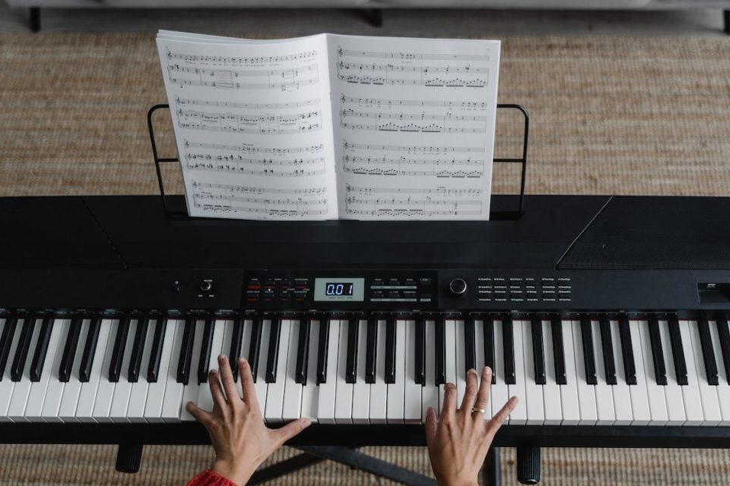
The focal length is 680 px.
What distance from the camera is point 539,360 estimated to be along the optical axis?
1.39 m

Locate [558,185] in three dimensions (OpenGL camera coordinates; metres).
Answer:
(0.67, 0.20, -2.36)

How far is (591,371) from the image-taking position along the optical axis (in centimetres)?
138

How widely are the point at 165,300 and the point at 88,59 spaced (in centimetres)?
170

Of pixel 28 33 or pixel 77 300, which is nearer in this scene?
pixel 77 300

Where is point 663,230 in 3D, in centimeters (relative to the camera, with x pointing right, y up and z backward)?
(65, 3, -149)

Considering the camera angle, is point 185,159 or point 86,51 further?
point 86,51

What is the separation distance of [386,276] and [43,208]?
32.2 inches

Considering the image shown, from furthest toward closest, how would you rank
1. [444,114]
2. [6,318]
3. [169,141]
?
1. [169,141]
2. [6,318]
3. [444,114]

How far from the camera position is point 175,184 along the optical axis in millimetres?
2392

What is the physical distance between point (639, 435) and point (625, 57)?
1721 mm

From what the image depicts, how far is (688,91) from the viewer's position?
2.53 metres

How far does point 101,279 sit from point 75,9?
1.96 meters

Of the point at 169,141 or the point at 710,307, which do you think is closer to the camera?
the point at 710,307

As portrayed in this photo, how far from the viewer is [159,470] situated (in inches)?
79.5

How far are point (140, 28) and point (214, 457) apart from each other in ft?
6.05

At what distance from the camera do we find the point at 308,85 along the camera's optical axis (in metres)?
1.23

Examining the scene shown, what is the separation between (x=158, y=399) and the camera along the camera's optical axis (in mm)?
1403

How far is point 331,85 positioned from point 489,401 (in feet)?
2.27

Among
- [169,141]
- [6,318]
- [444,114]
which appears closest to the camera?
[444,114]

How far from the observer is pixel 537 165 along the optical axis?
240 cm

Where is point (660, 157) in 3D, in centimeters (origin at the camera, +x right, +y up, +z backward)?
(103, 30, -239)

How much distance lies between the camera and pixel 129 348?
147 cm
